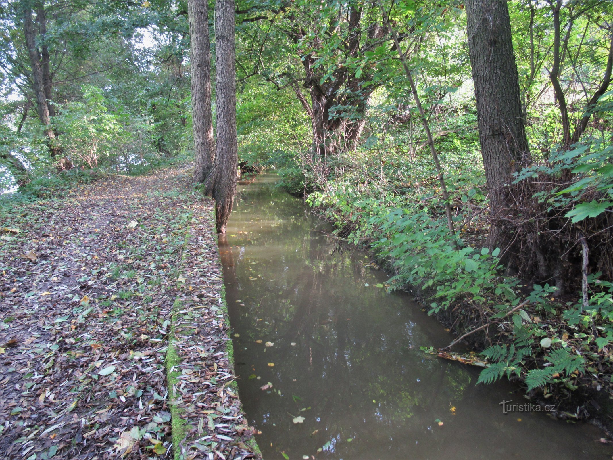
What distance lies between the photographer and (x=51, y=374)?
244 centimetres

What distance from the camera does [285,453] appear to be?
2.65 m

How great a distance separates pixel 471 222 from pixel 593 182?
2205 millimetres

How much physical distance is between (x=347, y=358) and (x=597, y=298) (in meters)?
2.43

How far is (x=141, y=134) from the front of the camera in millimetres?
15289

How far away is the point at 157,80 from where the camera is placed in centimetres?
2214

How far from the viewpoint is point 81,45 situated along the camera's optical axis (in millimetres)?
10500

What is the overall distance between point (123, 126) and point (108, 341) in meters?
14.3

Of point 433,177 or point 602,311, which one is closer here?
point 602,311

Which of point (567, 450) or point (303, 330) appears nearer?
point (567, 450)

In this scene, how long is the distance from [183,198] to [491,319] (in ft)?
23.7

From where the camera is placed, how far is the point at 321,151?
37.2ft

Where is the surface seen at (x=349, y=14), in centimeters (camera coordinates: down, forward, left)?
(-754, 1155, -149)

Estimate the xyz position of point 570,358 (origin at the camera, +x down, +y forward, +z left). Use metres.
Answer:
(1.07, 2.76, -2.20)

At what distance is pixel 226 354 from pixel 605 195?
3.40 metres

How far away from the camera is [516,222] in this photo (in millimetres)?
3564

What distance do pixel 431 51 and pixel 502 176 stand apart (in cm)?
716

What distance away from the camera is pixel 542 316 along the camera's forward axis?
330 cm

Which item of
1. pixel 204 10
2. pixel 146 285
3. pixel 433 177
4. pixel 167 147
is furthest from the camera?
pixel 167 147

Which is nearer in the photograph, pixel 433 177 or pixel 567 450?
pixel 567 450

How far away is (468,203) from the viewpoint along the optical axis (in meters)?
4.38

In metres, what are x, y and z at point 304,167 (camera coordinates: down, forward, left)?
(-2.05, 10.86, 0.06)

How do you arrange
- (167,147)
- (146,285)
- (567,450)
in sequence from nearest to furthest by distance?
(567,450) < (146,285) < (167,147)
